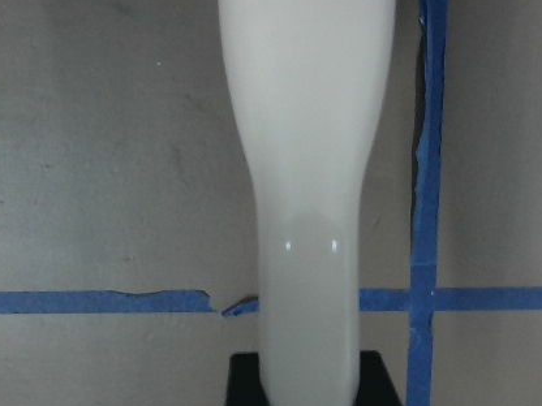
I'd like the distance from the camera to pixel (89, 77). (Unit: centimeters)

about 21.6 cm

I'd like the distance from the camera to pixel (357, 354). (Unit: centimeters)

about 14.1 cm

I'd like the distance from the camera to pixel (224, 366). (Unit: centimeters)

about 25.2 cm

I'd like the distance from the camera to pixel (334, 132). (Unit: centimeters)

about 13.3 cm

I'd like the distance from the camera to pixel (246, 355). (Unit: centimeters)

about 15.8 cm

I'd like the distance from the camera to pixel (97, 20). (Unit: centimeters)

about 20.9 cm

